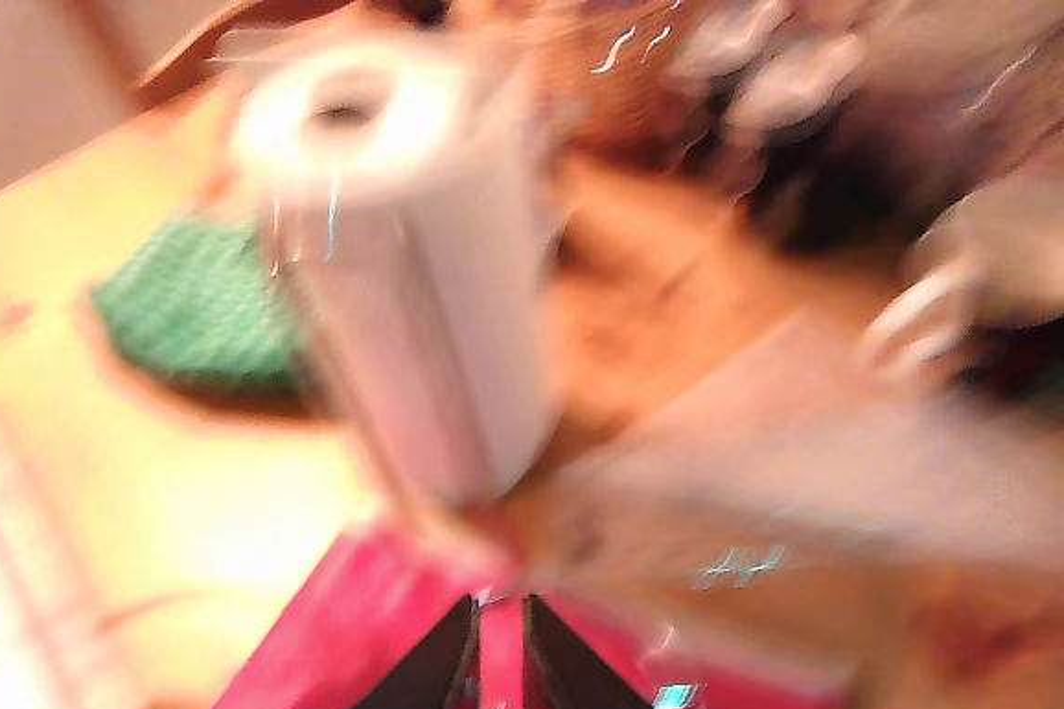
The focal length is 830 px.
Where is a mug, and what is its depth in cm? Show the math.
Location: (987, 262)
Endpoints: (941, 215), (984, 327)
Apparent size = √((984 - 941)² + (327 - 215)²) = 120 px
True size ≈ 6.3 cm
Distance from the camera = focal length × true size / apparent size = 830 × 6.3 / 120 = 43.6 cm
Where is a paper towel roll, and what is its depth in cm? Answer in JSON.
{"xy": [387, 146], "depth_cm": 31.1}
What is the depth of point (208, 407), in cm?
54.9
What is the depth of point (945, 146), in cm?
48.1
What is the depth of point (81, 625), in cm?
45.6
